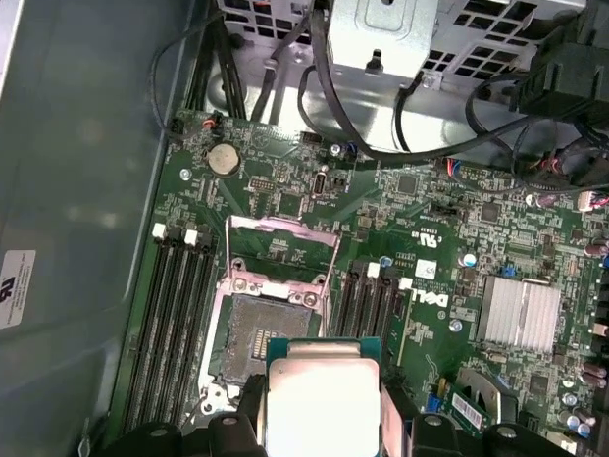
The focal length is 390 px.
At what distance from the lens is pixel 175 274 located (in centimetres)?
25.2

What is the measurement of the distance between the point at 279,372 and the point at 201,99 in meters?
0.207

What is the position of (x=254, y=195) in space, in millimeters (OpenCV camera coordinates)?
(-33, -22, 259)

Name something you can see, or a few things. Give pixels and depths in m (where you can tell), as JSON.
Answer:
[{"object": "finned heatsink", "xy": [522, 312], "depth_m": 0.246}, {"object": "socket", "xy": [263, 345]}, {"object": "cpu", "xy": [322, 405], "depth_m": 0.146}]

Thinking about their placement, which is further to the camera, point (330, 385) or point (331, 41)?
point (331, 41)

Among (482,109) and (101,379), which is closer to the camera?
(101,379)

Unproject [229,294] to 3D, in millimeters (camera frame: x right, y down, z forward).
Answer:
(-49, 43, 253)

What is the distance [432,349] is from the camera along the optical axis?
0.836 ft

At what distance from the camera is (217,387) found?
24.8 centimetres

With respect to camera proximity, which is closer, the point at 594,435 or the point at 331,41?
the point at 331,41

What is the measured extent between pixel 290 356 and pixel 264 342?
10.5 centimetres

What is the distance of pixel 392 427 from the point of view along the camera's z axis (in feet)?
0.413

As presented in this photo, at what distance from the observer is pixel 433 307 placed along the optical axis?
0.842 feet

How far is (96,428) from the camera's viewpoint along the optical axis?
241 millimetres

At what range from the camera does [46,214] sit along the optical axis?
5.99 inches

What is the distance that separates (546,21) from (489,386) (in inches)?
7.54

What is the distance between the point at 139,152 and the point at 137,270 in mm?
78

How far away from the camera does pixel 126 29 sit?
7.21 inches
